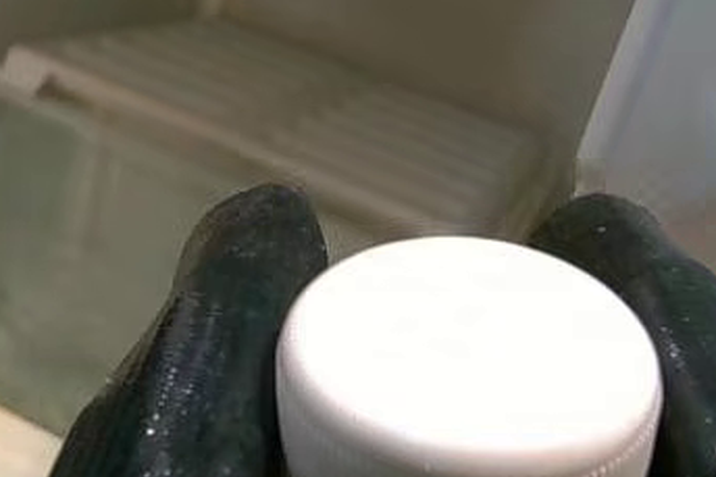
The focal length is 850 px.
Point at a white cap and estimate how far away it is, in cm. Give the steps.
Pixel: (467, 388)
Edges: (282, 424), (656, 424)
Apparent span = 656 - 282 = 374 px
True span ≈ 2.6 cm
Distance = focal length · true span / apparent span = 850 · 2.6 / 374 = 5.9 cm
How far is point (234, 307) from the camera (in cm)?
6.9
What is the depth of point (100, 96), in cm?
47.9
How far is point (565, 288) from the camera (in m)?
0.069
